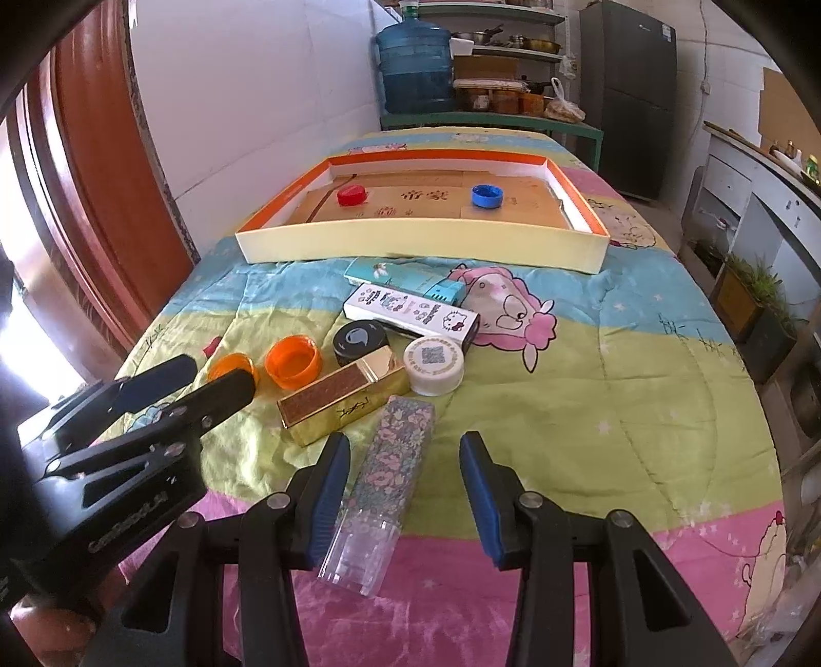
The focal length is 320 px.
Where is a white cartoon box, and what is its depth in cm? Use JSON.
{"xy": [411, 311], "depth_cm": 17.5}
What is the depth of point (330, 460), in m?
0.10
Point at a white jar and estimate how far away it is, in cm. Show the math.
Location: (435, 365)
Opposite edges: (404, 366), (464, 366)
Span in pixels = 464 - 404 = 60 px
Actual span: about 2.8 cm
Depth = focal length * actual span / span in pixels = 320 * 2.8 / 60 = 14.9 cm
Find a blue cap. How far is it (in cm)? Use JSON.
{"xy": [486, 196], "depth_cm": 28.0}
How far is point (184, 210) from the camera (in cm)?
24.5
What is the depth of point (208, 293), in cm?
23.2
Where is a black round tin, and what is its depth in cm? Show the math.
Location: (360, 341)
Opposite edges: (333, 350), (382, 326)
Span in pixels = sqrt((382 - 333)^2 + (350 - 326)^2) = 55 px
Actual span: about 2.9 cm
Depth = focal length * actual span / span in pixels = 320 * 2.9 / 55 = 16.9 cm
